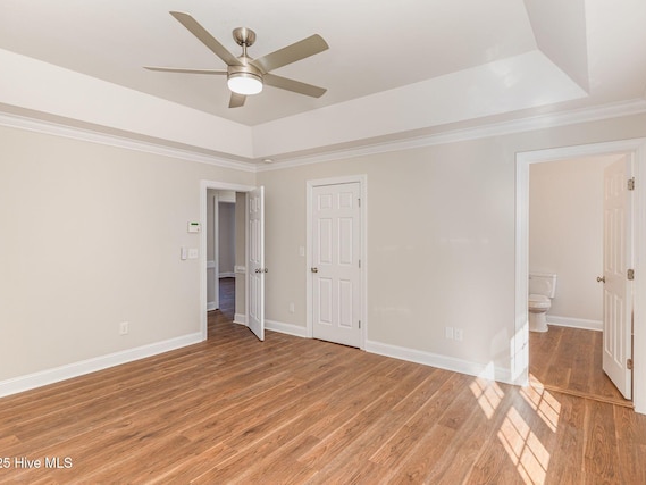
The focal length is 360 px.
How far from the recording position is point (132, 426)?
2664mm

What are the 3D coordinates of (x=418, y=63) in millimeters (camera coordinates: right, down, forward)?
(792, -1485, 2946)

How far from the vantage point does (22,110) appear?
3.06m

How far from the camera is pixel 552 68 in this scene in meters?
2.74

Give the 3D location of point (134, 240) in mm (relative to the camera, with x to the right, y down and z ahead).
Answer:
(-2118, -26, 4089)

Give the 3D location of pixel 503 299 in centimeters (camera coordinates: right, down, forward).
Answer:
(174, 55, 340)

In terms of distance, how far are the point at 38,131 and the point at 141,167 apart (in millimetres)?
958

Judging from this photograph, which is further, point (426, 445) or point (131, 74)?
point (131, 74)

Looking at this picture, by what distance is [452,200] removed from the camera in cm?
367

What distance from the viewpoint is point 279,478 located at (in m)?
2.07

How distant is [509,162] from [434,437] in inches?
97.7

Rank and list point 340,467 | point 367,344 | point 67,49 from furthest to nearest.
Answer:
point 367,344, point 67,49, point 340,467

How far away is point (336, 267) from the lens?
4630 mm

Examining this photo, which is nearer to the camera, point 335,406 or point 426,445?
point 426,445

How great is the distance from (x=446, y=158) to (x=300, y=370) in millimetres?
2674

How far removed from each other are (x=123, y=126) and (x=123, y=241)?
1.22 m

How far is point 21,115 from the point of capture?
3.18 meters

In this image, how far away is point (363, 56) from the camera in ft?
9.31

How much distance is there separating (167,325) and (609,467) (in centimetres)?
428

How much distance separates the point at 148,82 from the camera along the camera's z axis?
3.40 metres

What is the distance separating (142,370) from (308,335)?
2.01 meters

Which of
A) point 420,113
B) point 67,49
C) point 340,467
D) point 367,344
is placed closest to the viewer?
point 340,467

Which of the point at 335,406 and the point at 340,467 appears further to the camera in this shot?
the point at 335,406
